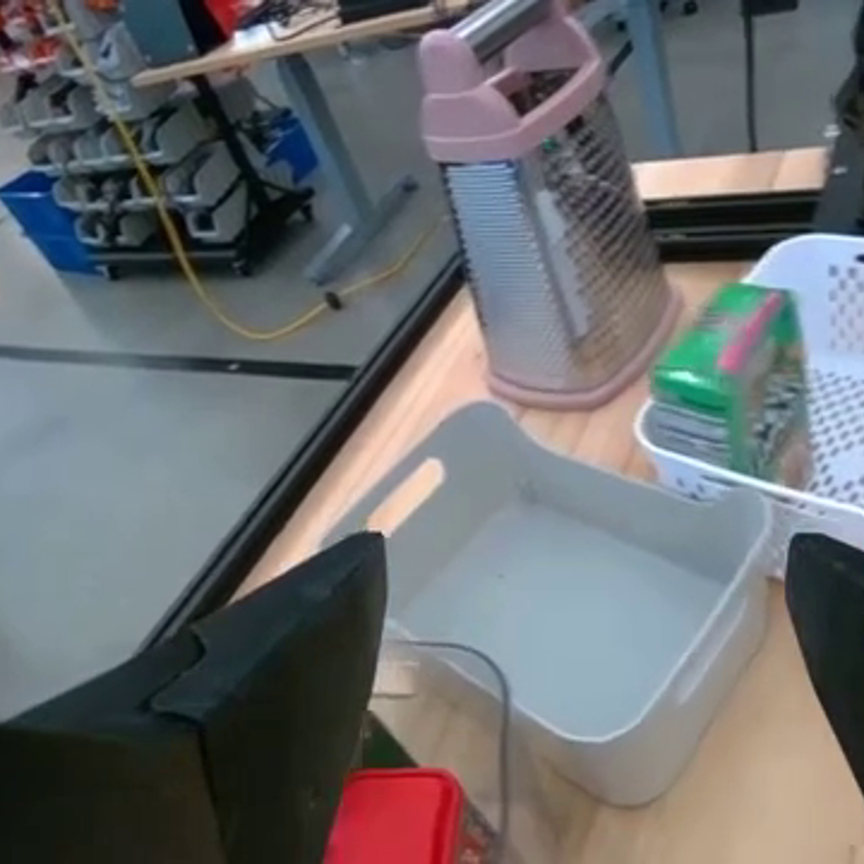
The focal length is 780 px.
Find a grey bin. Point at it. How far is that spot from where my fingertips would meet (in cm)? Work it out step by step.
Where the fingertips would meet: pixel (594, 575), depth ≈ 11.0 cm
Grey bin: pixel (565, 598), depth ≈ 42.5 cm
Forward = object depth - fingertip depth = 42.5 - 11.0 = 31.5 cm
Right of the fingertips ≈ 1.3 cm
Down from the fingertips ≈ 6.8 cm
Straight-line distance = sqrt(forward^2 + right^2 + down^2) = sqrt(31.5^2 + 1.3^2 + 6.8^2) = 32.3 cm
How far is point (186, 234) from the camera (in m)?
3.009
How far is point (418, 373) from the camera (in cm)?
62.8
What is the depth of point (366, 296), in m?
2.660
